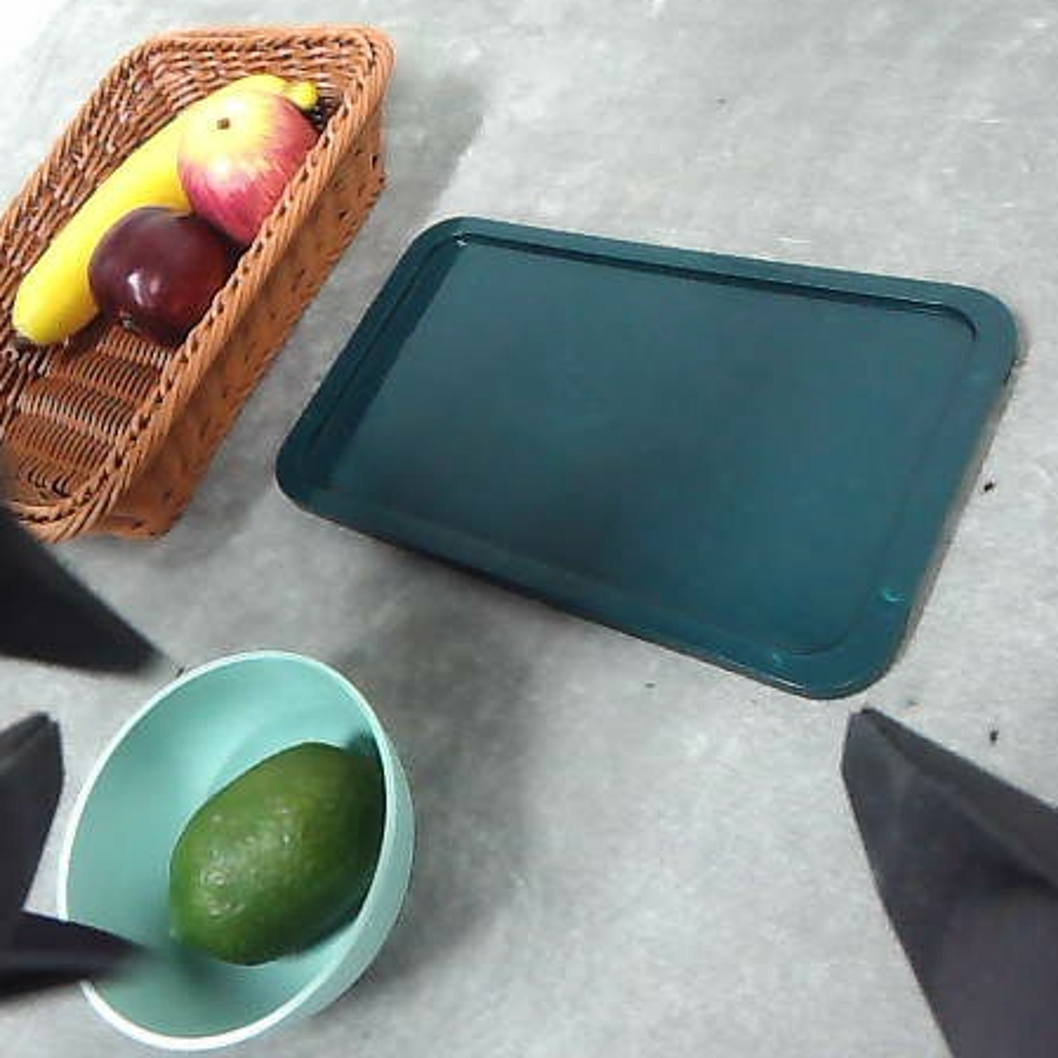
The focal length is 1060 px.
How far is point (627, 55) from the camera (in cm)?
53.2
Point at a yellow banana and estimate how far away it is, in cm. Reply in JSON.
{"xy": [62, 279], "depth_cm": 53.5}
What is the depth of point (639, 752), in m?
0.351
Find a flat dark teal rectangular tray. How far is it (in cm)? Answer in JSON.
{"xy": [672, 437], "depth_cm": 40.4}
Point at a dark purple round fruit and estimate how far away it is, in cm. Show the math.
Location: (161, 269)
Edge pixels: (123, 322), (193, 216)
Size in the image = sqrt((193 - 123)^2 + (322 - 216)^2) = 127 px
Real size ≈ 6.1 cm
Depth = focal length * real size / size in the image = 1060 * 6.1 / 127 = 50.9 cm
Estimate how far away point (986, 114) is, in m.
0.427
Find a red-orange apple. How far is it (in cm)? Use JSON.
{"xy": [248, 159], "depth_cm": 49.4}
